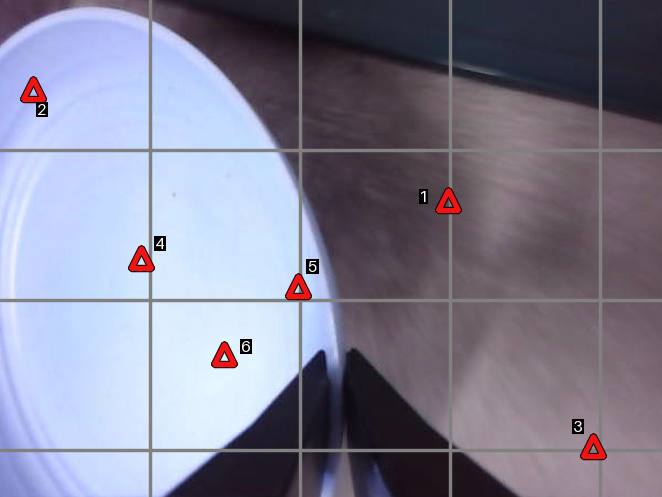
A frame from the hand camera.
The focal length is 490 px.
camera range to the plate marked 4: 6.5 inches
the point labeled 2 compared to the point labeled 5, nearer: The point labeled 5
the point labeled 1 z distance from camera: 6.4 inches
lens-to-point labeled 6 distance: 5.7 inches
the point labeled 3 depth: 5.9 inches
